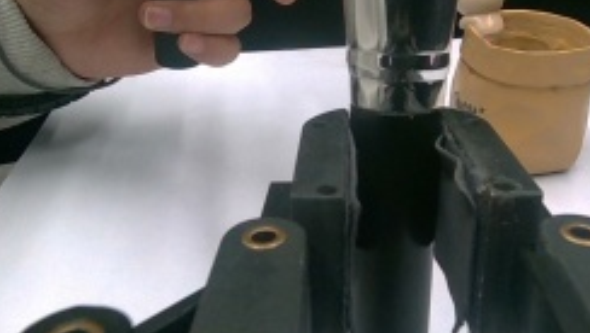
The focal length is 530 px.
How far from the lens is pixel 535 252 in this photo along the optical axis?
0.067 m

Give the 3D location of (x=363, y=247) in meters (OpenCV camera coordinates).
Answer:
(0.011, 0.013, 0.086)

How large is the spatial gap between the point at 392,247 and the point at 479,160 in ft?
0.067

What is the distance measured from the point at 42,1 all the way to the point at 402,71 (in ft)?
0.784

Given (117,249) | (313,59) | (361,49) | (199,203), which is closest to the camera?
(361,49)

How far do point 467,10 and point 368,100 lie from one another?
9.27 inches

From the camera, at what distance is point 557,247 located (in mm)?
63

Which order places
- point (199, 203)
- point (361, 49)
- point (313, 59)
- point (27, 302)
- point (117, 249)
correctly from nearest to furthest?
1. point (361, 49)
2. point (27, 302)
3. point (117, 249)
4. point (199, 203)
5. point (313, 59)

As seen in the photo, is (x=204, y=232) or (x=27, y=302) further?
(x=204, y=232)

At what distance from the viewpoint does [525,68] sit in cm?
24.9

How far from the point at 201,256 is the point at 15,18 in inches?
6.04

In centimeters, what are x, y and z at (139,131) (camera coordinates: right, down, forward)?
(-10.2, -2.4, 35.8)

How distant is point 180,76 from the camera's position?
445 millimetres

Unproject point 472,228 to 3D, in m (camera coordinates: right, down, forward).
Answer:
(0.024, 0.008, 0.070)

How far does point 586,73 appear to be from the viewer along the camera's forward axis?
250mm

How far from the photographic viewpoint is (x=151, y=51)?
28.8 cm

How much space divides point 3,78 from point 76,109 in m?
0.100

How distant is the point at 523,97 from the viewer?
258 mm

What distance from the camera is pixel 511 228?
68 mm

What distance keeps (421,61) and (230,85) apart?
0.356 metres

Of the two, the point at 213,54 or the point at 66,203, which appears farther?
the point at 66,203

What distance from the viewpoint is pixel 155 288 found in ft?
0.764

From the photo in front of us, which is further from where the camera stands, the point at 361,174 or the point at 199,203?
the point at 199,203
